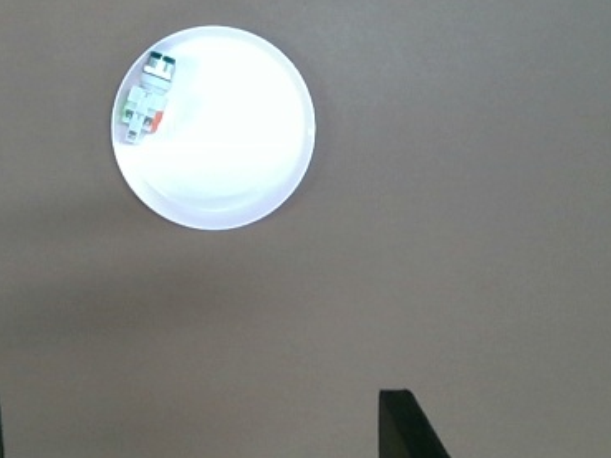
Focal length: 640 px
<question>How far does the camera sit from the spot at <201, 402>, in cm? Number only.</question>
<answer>63.2</answer>
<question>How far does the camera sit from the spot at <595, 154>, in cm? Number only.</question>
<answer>62.3</answer>
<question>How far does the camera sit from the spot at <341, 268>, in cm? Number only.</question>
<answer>62.0</answer>
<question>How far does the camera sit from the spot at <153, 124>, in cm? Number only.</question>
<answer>54.7</answer>
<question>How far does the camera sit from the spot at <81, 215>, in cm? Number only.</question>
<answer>58.7</answer>
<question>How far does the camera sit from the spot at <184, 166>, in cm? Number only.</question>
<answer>58.5</answer>
